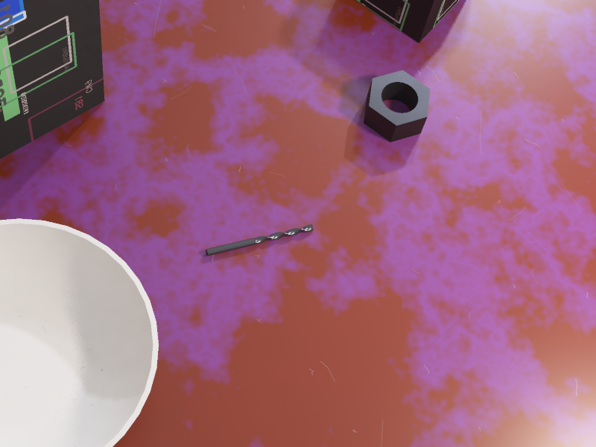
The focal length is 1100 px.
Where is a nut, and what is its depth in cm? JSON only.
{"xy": [403, 93], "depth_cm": 73.1}
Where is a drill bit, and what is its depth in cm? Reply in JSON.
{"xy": [255, 241], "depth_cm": 67.3}
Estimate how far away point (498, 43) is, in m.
0.77
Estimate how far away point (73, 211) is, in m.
0.67
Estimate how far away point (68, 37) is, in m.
0.63
